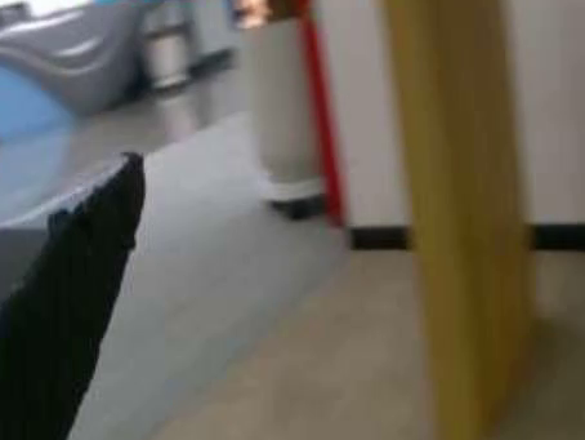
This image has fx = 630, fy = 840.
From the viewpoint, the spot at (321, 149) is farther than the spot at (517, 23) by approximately 0.67 m.
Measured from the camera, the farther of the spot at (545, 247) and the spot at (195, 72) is the spot at (195, 72).
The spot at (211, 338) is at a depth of 1.43 m.
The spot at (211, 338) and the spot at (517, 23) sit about 0.83 m from each other.
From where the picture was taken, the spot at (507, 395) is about 0.95 m away.
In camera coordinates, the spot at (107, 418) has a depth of 1.26 m.
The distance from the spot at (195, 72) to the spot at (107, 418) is 5.48 m.
